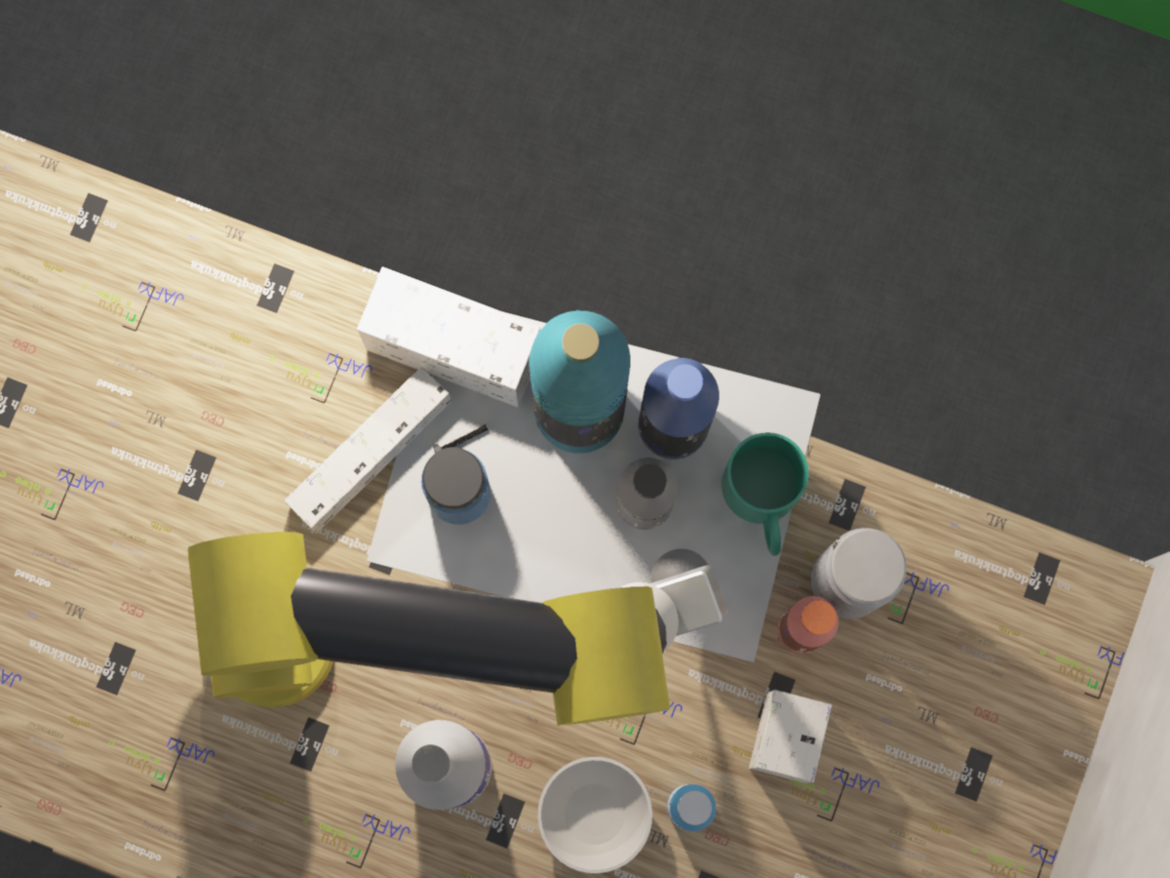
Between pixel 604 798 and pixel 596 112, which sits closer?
pixel 604 798

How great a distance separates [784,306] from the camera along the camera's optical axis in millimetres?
2957

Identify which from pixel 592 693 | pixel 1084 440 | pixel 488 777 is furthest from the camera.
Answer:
pixel 1084 440

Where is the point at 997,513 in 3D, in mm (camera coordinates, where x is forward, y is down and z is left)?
(2014, 72, -399)

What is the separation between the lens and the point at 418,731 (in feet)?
5.84

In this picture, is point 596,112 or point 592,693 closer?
point 592,693

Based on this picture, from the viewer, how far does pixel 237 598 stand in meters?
1.56

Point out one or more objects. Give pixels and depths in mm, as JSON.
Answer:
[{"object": "box", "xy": [369, 450], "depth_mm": 1976}]

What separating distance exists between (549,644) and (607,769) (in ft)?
1.24

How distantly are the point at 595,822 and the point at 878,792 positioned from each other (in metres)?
0.27

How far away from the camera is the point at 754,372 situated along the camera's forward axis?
2941 mm

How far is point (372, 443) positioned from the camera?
1.98 m

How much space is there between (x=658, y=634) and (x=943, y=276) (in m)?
1.45

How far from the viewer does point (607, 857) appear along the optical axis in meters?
1.94

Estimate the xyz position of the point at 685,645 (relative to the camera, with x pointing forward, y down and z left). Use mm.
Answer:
(1992, 197, -97)

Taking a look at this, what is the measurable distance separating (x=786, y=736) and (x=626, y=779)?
16.1 cm

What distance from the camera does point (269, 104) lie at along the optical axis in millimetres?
3002

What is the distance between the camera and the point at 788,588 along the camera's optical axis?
200.1 centimetres
